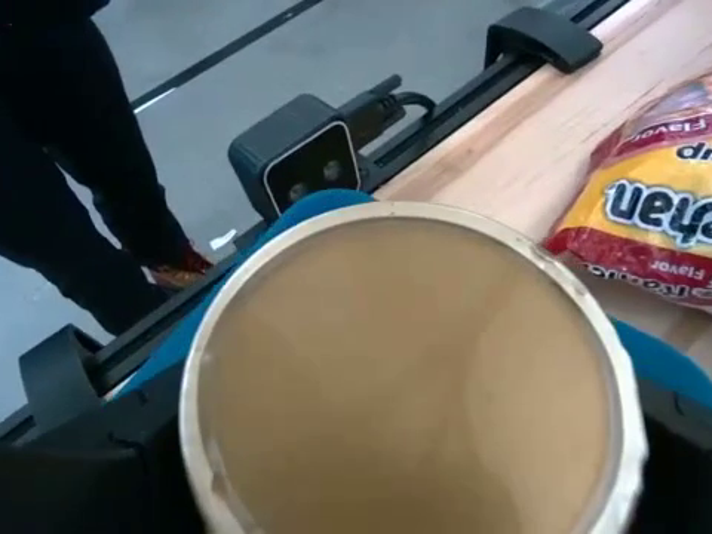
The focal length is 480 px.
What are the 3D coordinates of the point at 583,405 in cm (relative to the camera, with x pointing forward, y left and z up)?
(6.6, -3.1, -1.9)

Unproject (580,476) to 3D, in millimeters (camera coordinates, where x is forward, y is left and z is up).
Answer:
(63, -29, -28)

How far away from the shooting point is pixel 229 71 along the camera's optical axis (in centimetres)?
165.2

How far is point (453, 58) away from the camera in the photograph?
153.6 centimetres

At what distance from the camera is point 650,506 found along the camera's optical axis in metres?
0.066

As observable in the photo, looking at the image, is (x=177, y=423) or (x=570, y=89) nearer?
(x=177, y=423)

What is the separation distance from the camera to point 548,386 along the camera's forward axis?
68 millimetres

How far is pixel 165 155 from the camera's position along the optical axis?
147.0 cm

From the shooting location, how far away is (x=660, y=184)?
0.162 m

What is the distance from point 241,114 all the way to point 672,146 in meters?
1.501

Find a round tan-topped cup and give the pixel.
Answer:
(411,370)

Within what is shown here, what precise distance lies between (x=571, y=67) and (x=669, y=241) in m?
0.141

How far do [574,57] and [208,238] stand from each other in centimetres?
113.8

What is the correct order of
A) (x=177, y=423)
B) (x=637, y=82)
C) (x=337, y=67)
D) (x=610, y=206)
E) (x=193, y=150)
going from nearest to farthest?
1. (x=177, y=423)
2. (x=610, y=206)
3. (x=637, y=82)
4. (x=193, y=150)
5. (x=337, y=67)

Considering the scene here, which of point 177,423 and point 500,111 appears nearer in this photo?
point 177,423

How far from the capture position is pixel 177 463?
0.217ft

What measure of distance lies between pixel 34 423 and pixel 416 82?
1.480m

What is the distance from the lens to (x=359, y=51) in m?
1.621
